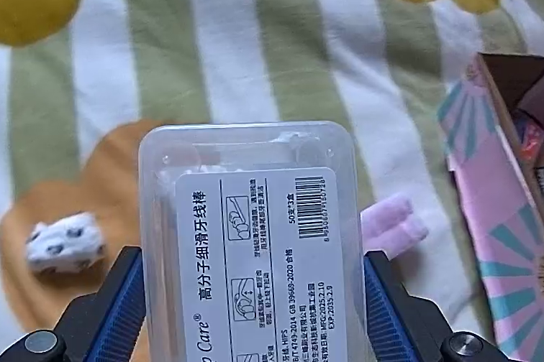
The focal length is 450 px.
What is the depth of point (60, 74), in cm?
42.3
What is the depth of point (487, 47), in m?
0.494
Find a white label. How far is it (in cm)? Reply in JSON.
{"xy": [260, 250], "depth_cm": 10.5}
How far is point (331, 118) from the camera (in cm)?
45.4
